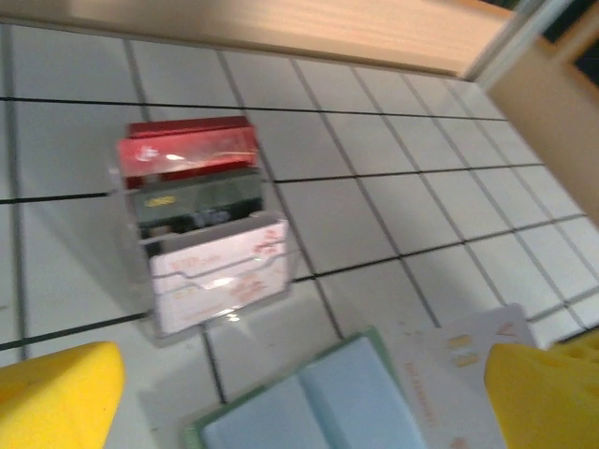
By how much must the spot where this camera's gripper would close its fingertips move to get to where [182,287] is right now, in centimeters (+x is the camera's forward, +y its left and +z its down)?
(13.2, 7.1, 0.3)

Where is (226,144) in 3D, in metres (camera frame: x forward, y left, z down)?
(0.257, 0.050, -0.057)

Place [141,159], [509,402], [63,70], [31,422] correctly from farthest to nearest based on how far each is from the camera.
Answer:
[63,70] > [141,159] > [509,402] > [31,422]

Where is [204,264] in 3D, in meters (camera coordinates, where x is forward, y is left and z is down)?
(0.230, 0.058, 0.023)

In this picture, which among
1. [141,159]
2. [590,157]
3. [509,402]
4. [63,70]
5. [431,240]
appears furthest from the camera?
[590,157]

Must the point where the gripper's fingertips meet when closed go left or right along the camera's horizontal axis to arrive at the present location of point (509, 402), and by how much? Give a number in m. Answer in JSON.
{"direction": "right", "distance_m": 0.048}

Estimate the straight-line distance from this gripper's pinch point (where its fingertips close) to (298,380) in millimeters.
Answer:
167

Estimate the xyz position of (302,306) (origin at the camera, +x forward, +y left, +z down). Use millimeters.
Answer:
(290, -4, 62)

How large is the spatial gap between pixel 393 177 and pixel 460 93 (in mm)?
313

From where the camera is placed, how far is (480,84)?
2.330ft

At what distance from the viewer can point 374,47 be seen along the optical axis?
57.1cm

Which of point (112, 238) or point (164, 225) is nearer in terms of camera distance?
point (164, 225)

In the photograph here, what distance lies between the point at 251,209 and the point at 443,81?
0.514 meters

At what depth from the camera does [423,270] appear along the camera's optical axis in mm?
362

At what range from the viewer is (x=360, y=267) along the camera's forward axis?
0.338m

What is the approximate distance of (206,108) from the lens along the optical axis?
1.215ft

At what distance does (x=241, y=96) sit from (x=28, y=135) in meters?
0.202

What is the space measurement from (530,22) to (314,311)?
0.649 meters

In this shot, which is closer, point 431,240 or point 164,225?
point 164,225

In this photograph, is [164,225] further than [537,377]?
Yes

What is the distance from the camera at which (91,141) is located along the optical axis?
0.980 feet

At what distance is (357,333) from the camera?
0.951 feet

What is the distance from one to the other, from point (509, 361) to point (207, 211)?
0.657 feet

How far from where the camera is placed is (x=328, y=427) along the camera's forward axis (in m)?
0.236

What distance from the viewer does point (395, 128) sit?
0.486 m

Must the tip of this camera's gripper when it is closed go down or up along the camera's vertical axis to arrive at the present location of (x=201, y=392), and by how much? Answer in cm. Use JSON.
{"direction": "down", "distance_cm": 6.9}

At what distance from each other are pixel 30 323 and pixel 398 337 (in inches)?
10.25
